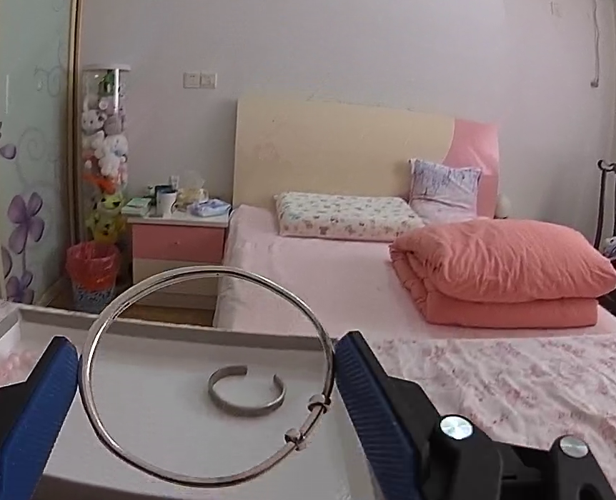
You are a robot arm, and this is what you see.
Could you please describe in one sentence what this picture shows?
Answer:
A gripper with blue-padded fingers holds a silver bangle above a shallow white tray containing an open metal cuff, in a bedroom with a pink-covered bed.
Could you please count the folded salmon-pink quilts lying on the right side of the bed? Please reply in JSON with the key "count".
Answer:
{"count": 1}
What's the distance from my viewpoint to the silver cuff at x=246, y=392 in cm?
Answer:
Approx. 36.9cm
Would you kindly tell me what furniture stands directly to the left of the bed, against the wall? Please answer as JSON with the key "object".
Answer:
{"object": "nightstand"}
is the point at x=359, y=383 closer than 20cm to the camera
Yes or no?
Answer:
Yes
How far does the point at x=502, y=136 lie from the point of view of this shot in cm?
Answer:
Approx. 239.0cm
